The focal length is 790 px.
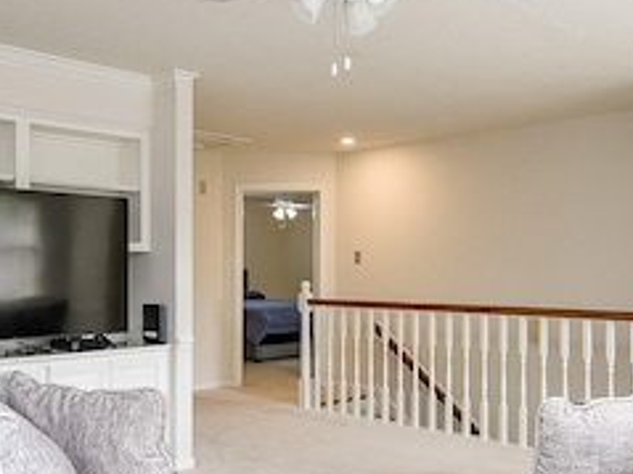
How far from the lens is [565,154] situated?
6101 mm

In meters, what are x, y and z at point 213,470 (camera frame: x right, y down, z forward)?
(-0.59, 1.34, 4.44)

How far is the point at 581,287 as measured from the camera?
599 centimetres

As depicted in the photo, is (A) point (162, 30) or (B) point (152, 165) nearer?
(A) point (162, 30)

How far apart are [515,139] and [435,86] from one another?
1.69m

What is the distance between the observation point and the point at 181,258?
4604mm

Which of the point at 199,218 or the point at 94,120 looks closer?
the point at 94,120

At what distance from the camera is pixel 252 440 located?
515 cm

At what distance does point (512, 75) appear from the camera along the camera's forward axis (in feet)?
15.5

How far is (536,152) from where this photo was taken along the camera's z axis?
630 centimetres

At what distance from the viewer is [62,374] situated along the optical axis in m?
4.05

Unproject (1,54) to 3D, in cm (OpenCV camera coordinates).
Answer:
(-163, -93, 421)

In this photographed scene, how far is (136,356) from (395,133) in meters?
3.25

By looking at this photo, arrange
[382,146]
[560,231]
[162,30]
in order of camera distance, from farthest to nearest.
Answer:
[382,146] → [560,231] → [162,30]

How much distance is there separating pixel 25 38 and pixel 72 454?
2792 mm

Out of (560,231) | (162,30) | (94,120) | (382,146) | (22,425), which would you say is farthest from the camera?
(382,146)

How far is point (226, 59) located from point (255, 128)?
2044mm

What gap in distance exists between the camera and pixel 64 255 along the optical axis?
4.29 m

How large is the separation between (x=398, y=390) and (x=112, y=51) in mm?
3150

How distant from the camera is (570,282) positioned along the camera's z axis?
6.06 metres

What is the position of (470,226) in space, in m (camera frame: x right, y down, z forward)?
(1.31, -0.08, 6.72)

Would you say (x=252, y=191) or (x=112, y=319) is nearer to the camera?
(x=112, y=319)

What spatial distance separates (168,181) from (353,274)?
11.1ft
